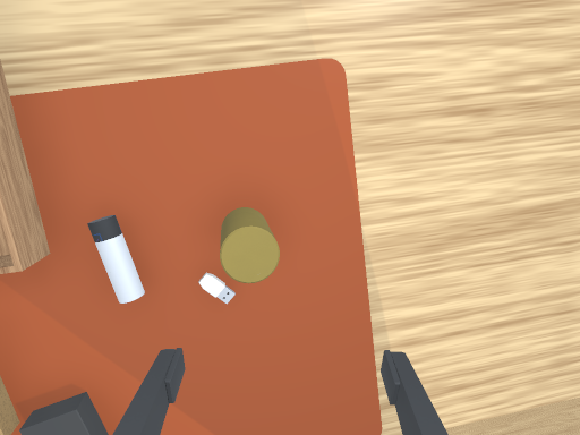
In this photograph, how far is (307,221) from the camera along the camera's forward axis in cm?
33.3

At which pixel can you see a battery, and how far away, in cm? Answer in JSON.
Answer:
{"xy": [117, 258], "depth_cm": 29.1}

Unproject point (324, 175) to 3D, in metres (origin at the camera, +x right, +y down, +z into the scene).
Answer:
(0.031, -0.038, 0.327)

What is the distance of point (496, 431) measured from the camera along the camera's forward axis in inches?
53.30

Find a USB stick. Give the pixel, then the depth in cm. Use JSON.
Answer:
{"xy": [216, 288], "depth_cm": 32.3}

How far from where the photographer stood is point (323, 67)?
30.9 centimetres

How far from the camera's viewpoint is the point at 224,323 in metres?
0.34

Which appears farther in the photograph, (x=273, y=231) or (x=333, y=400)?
(x=333, y=400)

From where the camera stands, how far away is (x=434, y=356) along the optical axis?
38.8cm

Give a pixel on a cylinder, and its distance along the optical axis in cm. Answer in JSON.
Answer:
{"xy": [247, 246], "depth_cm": 24.9}

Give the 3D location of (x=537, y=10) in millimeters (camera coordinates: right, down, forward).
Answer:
(223, -187, 332)

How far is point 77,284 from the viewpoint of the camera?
0.31 meters

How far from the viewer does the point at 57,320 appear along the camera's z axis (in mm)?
313

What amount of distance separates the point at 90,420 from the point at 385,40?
41.6 centimetres

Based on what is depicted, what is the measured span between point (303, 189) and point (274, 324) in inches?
5.12

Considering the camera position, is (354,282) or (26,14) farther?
(354,282)

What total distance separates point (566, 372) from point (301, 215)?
14.49 inches

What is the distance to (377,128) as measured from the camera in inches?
12.95

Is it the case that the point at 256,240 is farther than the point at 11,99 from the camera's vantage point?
No

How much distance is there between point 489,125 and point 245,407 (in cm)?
35.8
